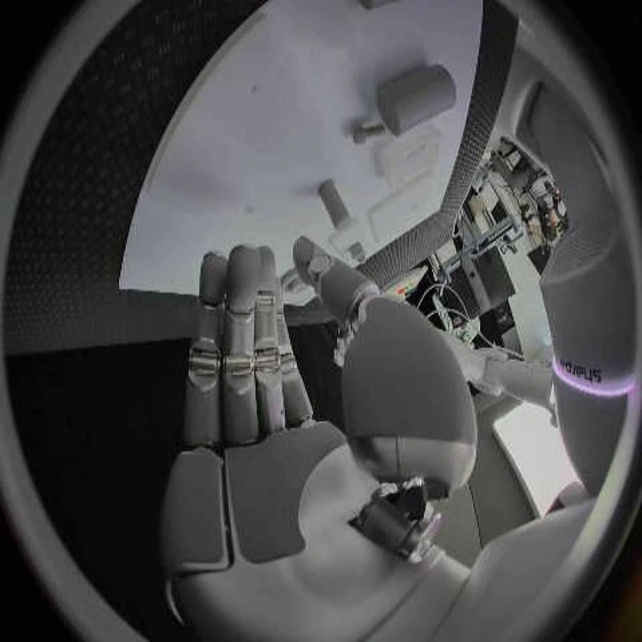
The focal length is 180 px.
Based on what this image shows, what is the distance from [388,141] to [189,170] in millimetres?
168

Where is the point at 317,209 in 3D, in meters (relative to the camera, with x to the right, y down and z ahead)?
(0.002, -0.092, 0.172)

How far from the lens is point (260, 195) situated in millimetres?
127

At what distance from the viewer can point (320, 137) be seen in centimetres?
10.5

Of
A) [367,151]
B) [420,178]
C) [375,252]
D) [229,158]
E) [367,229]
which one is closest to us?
[229,158]

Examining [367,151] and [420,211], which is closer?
[367,151]

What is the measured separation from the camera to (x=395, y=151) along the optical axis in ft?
0.442

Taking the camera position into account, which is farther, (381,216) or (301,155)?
(381,216)

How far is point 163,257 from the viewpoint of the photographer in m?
0.127

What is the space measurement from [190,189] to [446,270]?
1335mm

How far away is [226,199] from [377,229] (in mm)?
244

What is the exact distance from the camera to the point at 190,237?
0.127 m

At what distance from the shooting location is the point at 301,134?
0.097 m

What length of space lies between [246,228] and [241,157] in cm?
6.4

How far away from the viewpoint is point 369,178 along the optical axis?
0.554 feet

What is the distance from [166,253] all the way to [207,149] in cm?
9.4

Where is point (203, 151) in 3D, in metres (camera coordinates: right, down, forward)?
(-0.066, -0.079, 0.076)

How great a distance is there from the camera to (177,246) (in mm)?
127

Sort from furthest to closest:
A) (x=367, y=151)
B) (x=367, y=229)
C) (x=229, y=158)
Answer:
1. (x=367, y=229)
2. (x=367, y=151)
3. (x=229, y=158)

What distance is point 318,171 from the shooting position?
0.132 metres

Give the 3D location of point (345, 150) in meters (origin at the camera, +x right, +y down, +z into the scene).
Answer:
(0.025, -0.115, 0.125)

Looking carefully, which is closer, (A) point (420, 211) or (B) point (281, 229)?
(B) point (281, 229)

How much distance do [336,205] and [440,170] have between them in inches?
7.73
